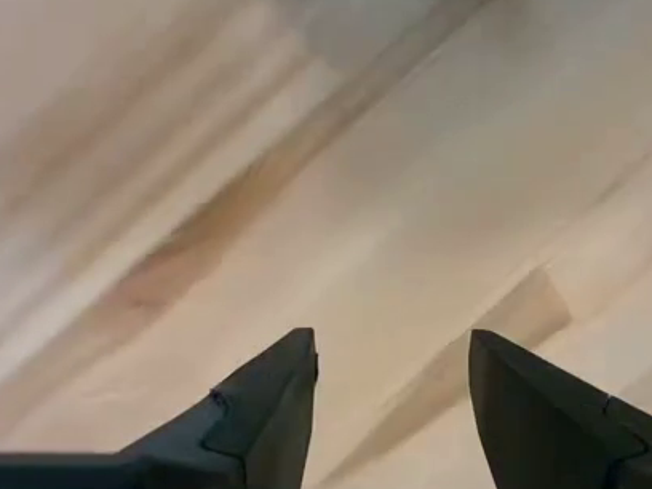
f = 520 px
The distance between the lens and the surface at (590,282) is 187 millimetres.
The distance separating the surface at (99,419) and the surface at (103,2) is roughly 111 millimetres.
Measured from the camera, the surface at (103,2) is 122 millimetres away.
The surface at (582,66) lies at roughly 159 millimetres from the camera.
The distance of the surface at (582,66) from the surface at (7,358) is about 186 millimetres.
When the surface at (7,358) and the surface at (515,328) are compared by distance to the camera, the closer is the surface at (7,358).
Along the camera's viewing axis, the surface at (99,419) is 152 millimetres out.
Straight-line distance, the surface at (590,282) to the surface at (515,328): 34 millimetres.
